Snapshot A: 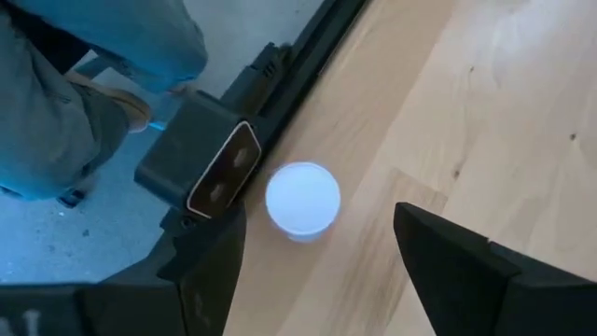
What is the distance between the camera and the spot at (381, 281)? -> approximately 0.158 meters
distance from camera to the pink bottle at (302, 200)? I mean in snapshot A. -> approximately 0.107 meters
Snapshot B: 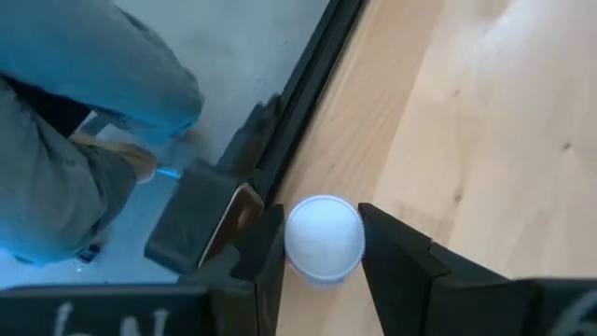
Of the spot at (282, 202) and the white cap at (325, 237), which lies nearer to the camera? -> the white cap at (325, 237)
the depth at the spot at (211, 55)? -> approximately 1.178 meters
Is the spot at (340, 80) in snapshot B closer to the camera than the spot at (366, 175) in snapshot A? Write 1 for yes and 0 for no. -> 0
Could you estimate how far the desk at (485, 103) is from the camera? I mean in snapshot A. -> approximately 0.183 meters
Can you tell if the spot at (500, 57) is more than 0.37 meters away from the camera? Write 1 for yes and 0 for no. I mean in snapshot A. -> 0
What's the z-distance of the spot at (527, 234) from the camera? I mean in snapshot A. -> approximately 0.163 meters
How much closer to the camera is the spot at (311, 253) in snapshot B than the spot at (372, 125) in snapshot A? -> 0.087 meters
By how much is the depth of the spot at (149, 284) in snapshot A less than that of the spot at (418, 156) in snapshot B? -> 0.129 meters
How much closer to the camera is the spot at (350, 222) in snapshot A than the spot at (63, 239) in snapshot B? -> 0.319 meters
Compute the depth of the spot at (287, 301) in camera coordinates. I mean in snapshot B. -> approximately 0.162 meters
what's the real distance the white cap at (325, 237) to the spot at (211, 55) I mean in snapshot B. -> approximately 1.225 meters
